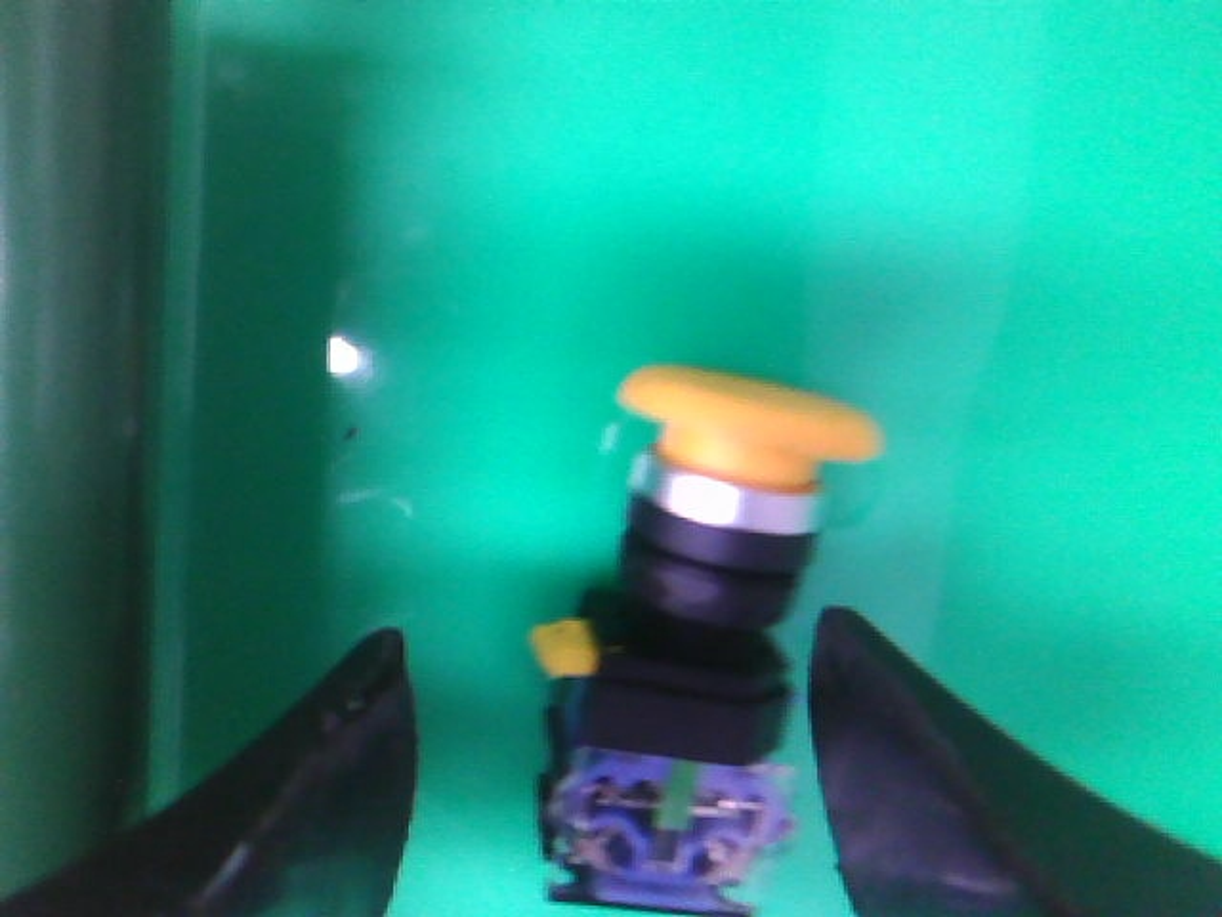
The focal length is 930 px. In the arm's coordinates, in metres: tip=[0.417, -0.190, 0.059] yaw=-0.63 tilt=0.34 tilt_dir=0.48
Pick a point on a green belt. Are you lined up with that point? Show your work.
Green belt: at (575, 230)
Spot straight below the gripper: (623, 692)
Error right in the picture ≈ -0.002 m
Error up in the picture ≈ 0.060 m
Picture right, in the arm's axes = (cos(yaw), sin(yaw)) = (cos(-0.63), sin(-0.63)) = (0.808, -0.589)
Picture up, in the arm's axes = (-sin(yaw), cos(yaw)) = (0.589, 0.808)
Move = error right × picture right + error up × picture up = -0.002 × (0.808, -0.589) + 0.060 × (0.589, 0.808) = (0.034, 0.050) m
New position = tip + move = (0.417, -0.190) + (0.034, 0.050) = (0.451, -0.140) m
Length of the move = √(0.034² + 0.050²) = 0.060 m
Lined up (within 0.02 m)? 0.060 ≥ 0.02, so no
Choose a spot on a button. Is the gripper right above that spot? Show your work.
Button: at (703, 631)
Spot straight below the gripper: (623, 692)
Error right in the picture ≈ 0.011 m
Error up in the picture ≈ 0.008 m
Picture right, in the arm's axes = (cos(yaw), sin(yaw)) = (cos(-0.63), sin(-0.63)) = (0.808, -0.589)
Picture up, in the arm's axes = (-sin(yaw), cos(yaw)) = (0.589, 0.808)
Move = error right × picture right + error up × picture up = 0.011 × (0.808, -0.589) + 0.008 × (0.589, 0.808) = (0.014, 0.000) m
New position = tip + move = (0.417, -0.190) + (0.014, 0.000) = (0.431, -0.190) m
Length of the move = √(0.014² + 0.000²) = 0.014 m
Lined up (within 0.02 m)? 0.014 < 0.02, so yes
